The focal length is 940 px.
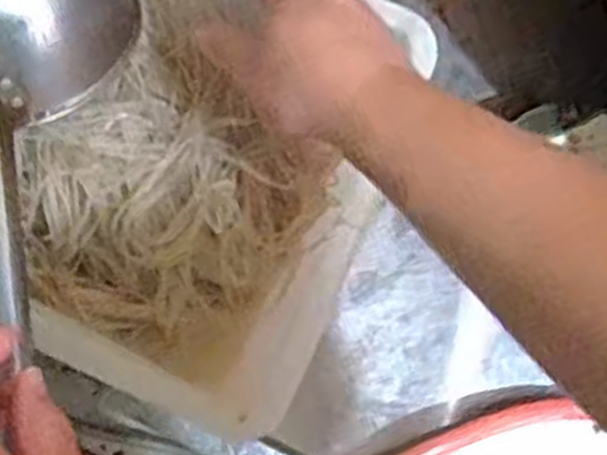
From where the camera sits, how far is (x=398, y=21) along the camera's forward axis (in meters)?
0.59

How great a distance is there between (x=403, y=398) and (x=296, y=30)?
0.920ft

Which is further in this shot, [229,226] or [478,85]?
[478,85]

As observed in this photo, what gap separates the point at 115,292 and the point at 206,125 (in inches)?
4.41

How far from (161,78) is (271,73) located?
117 mm

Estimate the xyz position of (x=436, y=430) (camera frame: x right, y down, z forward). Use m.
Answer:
(0.092, 0.143, 0.677)

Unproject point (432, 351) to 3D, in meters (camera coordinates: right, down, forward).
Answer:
(0.084, 0.083, 0.647)

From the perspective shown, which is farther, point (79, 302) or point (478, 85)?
point (478, 85)

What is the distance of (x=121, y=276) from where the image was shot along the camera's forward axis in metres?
0.55

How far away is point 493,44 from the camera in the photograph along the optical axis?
2.460 ft

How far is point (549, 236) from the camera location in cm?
38.2

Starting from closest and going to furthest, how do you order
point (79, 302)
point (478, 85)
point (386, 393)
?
1. point (79, 302)
2. point (386, 393)
3. point (478, 85)

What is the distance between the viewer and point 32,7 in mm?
498

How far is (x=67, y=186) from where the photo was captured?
536mm

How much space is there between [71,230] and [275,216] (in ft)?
0.40

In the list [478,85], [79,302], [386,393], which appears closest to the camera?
[79,302]

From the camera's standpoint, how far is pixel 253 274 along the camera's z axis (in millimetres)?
540

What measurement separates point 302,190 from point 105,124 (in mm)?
121

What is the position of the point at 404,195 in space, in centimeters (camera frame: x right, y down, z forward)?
(4.3, -1.3, 42.1)

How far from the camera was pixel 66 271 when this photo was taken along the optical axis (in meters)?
0.55

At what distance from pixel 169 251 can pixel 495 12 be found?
0.35 meters

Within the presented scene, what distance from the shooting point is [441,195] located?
1.333ft
